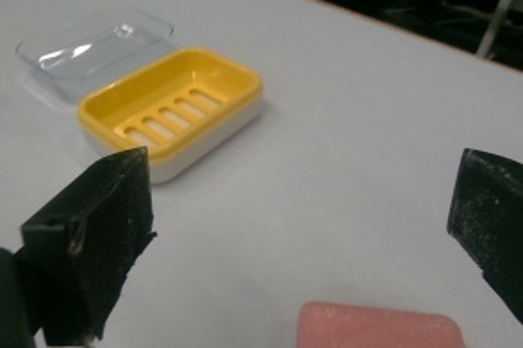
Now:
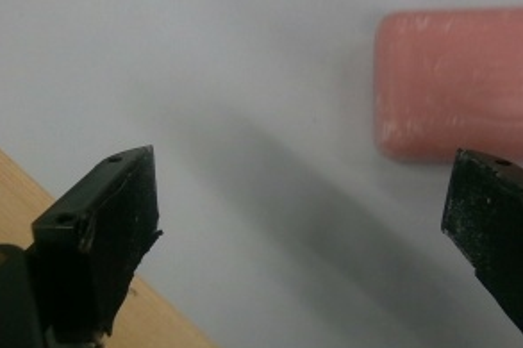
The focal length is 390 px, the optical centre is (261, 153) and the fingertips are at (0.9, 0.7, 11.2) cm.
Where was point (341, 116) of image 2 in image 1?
out of view
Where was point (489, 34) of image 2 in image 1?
[377, 327]
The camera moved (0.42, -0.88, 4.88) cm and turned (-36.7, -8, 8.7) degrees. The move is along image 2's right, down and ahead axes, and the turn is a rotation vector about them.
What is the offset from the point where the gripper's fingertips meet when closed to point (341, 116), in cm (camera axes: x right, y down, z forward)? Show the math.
Match in image 1: out of view, so can't triangulate
Estimated depth ~ 16.7 cm
Right of the camera = (x - centre x) * depth / focal length = (341 - 261) * 16.7 / 390 = 3.4 cm
Down from the camera = (y - centre y) * depth / focal length = (116 - 153) * 16.7 / 390 = -1.6 cm
From the fingertips = (right, down, depth) - fingertips = (3.4, -1.6, 16.7) - (0.9, 0.7, 11.2) = (2.5, -2.3, 5.5) cm
If I closed now, would that point be between the fingertips? no
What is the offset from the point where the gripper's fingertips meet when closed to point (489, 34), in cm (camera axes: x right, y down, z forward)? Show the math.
Match in image 1: (377, 327)
Lens distortion: small
With the camera's turn undone = (377, 327) rotated by (36.7, 8, -8.7) degrees = (439, 44)
Shift in x = 439 - 489 = -50 px
Pixels from centre = 439 - 261 = 178 px
Depth = (focal length * move right - pixels from centre * move ahead) / shift = (390 * 0.42 - 178 * 4.88) / (-50) = (163.8 - 868.64) / (-50) = -704.84 / (-50) = 14.1 cm
Right of the camera = (x - centre x) * depth / focal length = (489 - 261) * 14.1 / 390 = 8.2 cm
Down from the camera = (y - centre y) * depth / focal length = (34 - 153) * 14.1 / 390 = -4.3 cm
From the fingertips = (right, down, depth) - fingertips = (8.2, -4.3, 14.1) - (0.9, 0.7, 11.2) = (7.3, -5.0, 2.9) cm
If I closed now, would that point be between the fingertips? no
